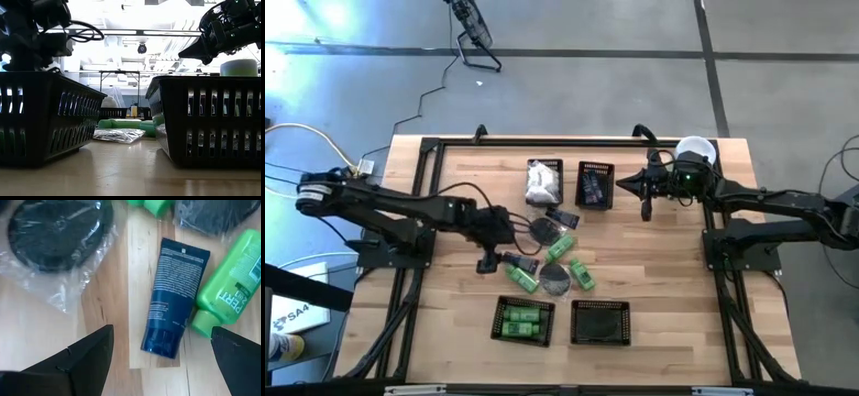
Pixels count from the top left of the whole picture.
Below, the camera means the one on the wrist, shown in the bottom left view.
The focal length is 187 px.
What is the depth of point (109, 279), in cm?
16.3
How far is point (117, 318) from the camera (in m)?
0.159
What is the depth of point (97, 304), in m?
0.159
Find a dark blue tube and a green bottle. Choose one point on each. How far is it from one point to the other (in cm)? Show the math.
Dark blue tube: at (171, 303), depth ≈ 14.1 cm
Green bottle: at (237, 280), depth ≈ 14.5 cm
Offset across the image ≈ 5.5 cm
Depth offset = 14.5 - 14.1 = 0.4 cm
Distance = √(offset across the image² + depth offset²) = √(5.5² + 0.4²) = 5.5 cm
